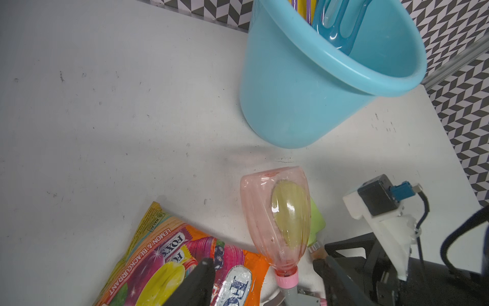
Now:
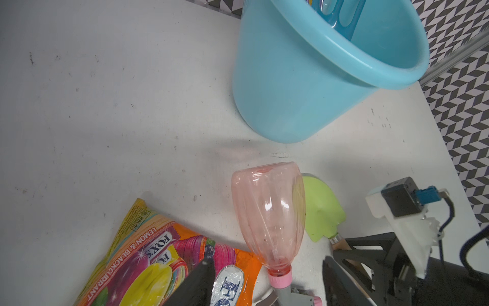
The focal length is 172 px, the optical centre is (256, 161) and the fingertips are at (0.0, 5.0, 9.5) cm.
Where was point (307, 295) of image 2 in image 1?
[313, 296]
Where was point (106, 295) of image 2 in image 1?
[125, 291]
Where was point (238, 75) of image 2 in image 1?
[245, 86]
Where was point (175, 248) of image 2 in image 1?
[187, 248]
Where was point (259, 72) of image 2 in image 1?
[264, 83]
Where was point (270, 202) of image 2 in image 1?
[277, 204]
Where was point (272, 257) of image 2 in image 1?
[279, 258]
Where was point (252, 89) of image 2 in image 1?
[258, 98]
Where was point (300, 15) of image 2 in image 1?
[300, 33]
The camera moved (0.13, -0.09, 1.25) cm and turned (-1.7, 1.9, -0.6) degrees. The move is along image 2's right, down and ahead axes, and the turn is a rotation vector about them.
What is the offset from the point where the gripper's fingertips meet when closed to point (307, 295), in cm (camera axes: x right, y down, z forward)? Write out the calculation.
In image 1: (313, 296)
Lens distortion: small
With the camera's turn undone = (313, 296) rotated by (1.7, -1.9, 0.6) degrees = (304, 287)
Shift in y = 287 − 295 = -8 px, too small to triangulate
Depth ≈ 23.1 cm
Right of the camera ≈ 6.8 cm
Down from the camera ≈ 16.8 cm
Offset = (right, down, depth) − fingertips = (6.8, 16.8, 23.1) − (0.0, 5.0, 9.5) = (6.8, 11.8, 13.6) cm
Between the fingers? no
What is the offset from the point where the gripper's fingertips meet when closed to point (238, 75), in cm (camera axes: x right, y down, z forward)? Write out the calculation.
In image 1: (245, 86)
Lens distortion: small
With the camera's turn undone = (245, 86) rotated by (1.7, -1.9, 0.6) degrees = (240, 79)
Shift in y = 79 − 75 = 4 px, too small to triangulate
Depth ≈ 22.7 cm
Right of the camera ≈ -2.3 cm
Down from the camera ≈ -10.7 cm
Offset = (right, down, depth) − fingertips = (-2.3, -10.7, 22.7) − (0.0, 5.0, 9.5) = (-2.3, -15.7, 13.2) cm
Between the fingers? no
